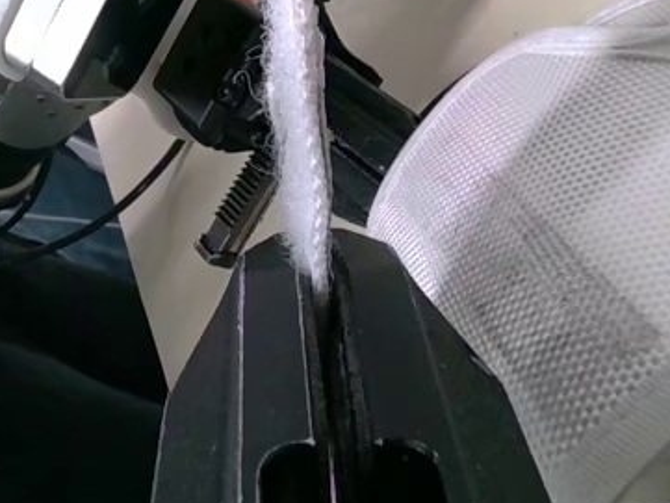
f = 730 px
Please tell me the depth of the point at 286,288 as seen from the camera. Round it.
approx. 8 centimeters
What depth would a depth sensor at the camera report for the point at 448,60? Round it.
approx. 26 centimeters
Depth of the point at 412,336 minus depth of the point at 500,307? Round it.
approx. -6 centimeters
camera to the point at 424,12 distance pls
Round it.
approx. 28 centimeters
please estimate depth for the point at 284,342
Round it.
approx. 7 centimeters
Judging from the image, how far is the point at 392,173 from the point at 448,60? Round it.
approx. 10 centimeters
